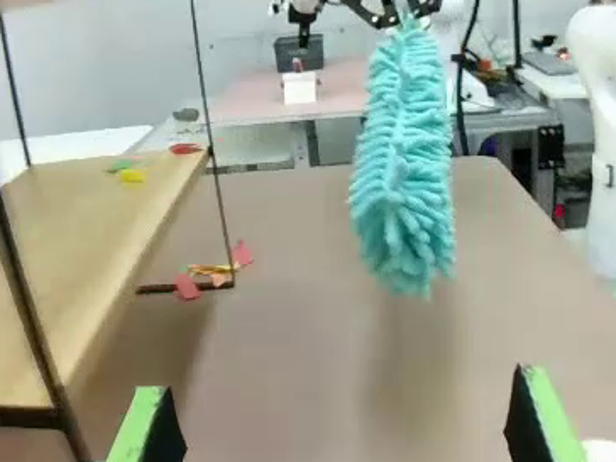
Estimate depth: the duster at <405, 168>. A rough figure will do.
I'd say 38 cm.
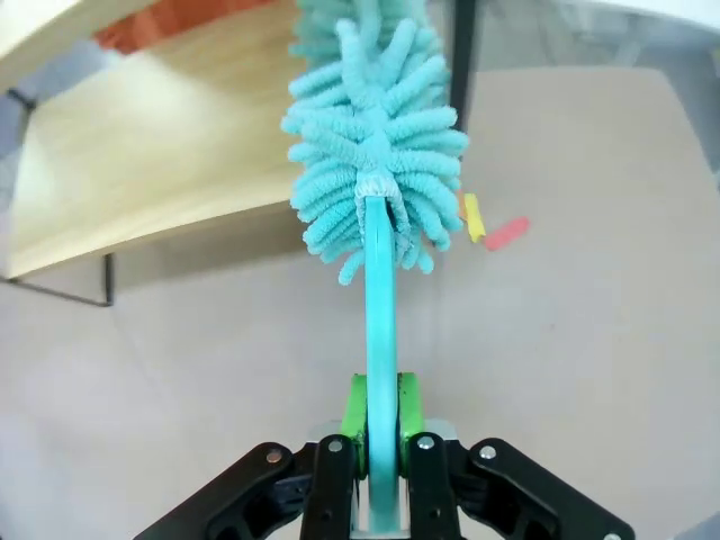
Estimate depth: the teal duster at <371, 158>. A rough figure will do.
I'd say 12 cm.
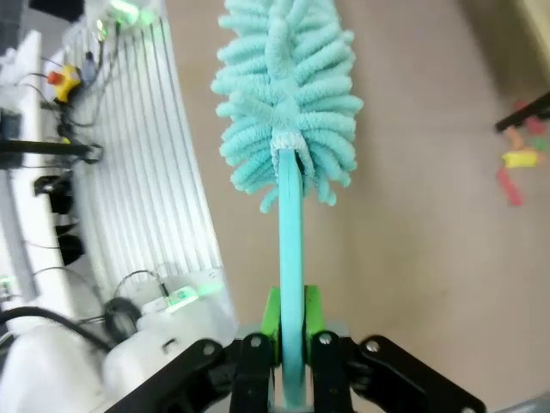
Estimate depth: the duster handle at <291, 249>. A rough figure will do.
I'd say 12 cm.
